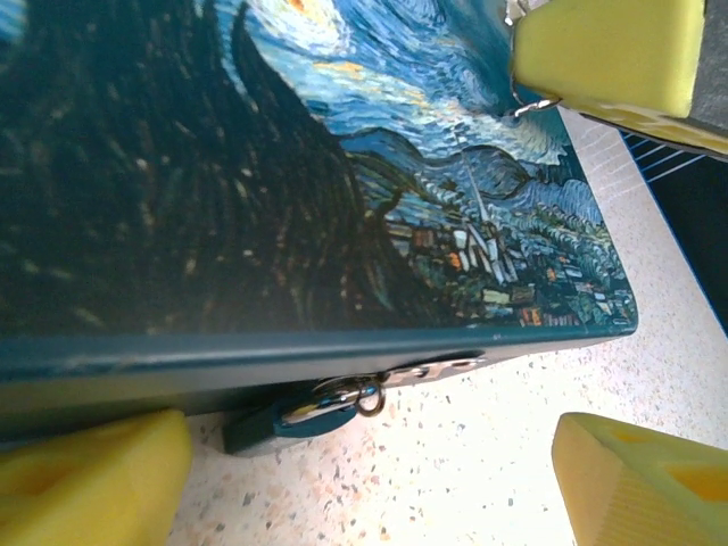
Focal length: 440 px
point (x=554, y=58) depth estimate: 0.103 m
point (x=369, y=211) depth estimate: 0.066 m
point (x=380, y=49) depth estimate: 0.087 m
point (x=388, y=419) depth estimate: 0.150 m
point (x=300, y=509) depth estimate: 0.119 m
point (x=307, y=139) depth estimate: 0.063 m
